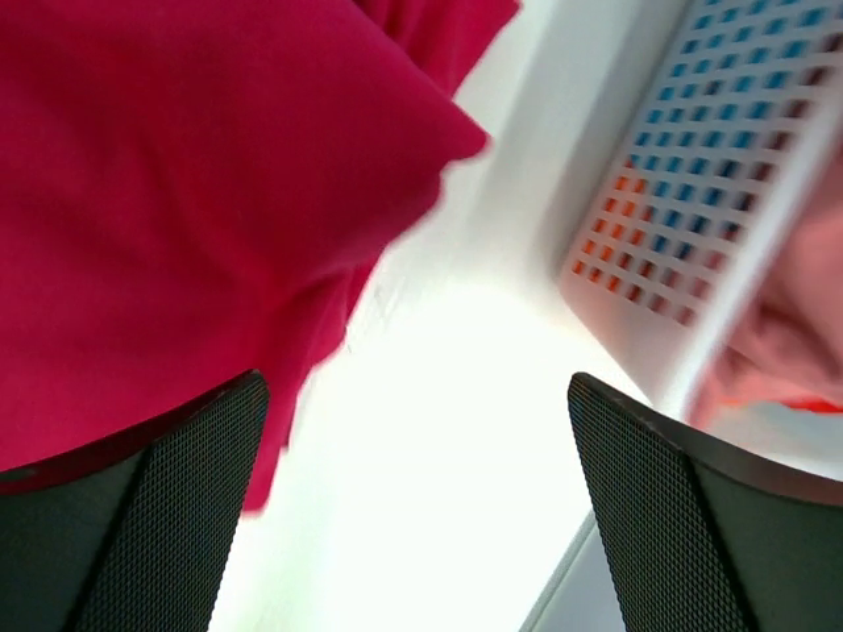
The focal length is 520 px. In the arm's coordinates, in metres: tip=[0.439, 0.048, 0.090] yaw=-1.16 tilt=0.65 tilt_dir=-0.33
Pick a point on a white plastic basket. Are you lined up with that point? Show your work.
White plastic basket: at (730, 141)
Spot straight below the gripper: (345, 307)
Offset right in the picture ≈ 0.124 m
Offset up in the picture ≈ 0.063 m
Picture right, in the arm's axes = (cos(yaw), sin(yaw)) = (cos(-1.16), sin(-1.16)) = (0.399, -0.917)
Picture up, in the arm's axes = (-sin(yaw), cos(yaw)) = (0.917, 0.399)
Move = offset right × picture right + offset up × picture up = 0.124 × (0.399, -0.917) + 0.063 × (0.917, 0.399) = (0.107, -0.089) m
Target = tip + move = (0.439, 0.048) + (0.107, -0.089) = (0.546, -0.041) m
Length of the move = √(0.107² + (-0.089)²) = 0.139 m
Lined up (within 0.02 m)? 0.139 ≥ 0.02, so no
